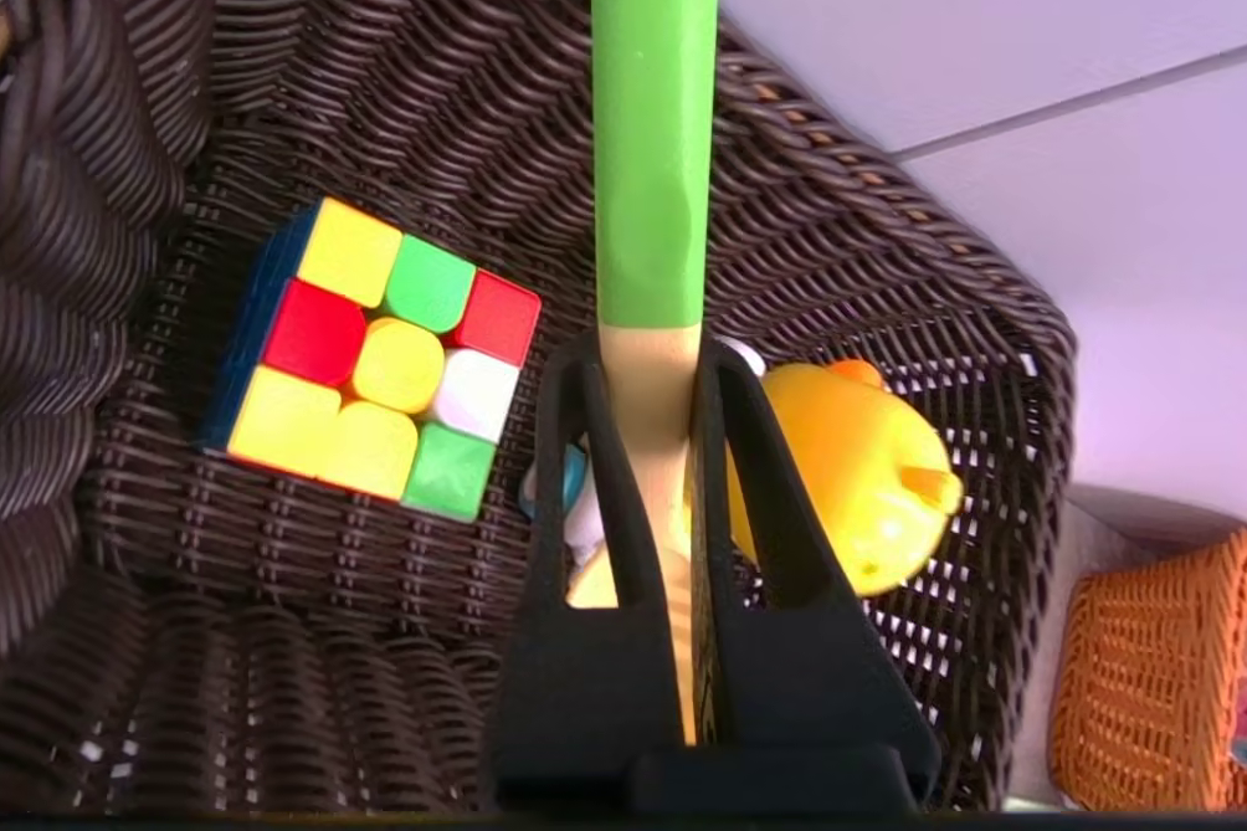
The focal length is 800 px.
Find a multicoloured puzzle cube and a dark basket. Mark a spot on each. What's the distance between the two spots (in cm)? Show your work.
Multicoloured puzzle cube: pixel (381, 336), depth ≈ 17.0 cm
Dark basket: pixel (122, 627), depth ≈ 17.3 cm
Difference across the image ≈ 8.6 cm
Depth difference = 17.3 − 17.0 = 0.3 cm
Total distance = √(difference across the image² + depth difference²) = √(8.6² + 0.3²) = 8.6 cm
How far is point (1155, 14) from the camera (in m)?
0.158
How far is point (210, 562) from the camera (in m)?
0.206
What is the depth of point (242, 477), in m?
0.211
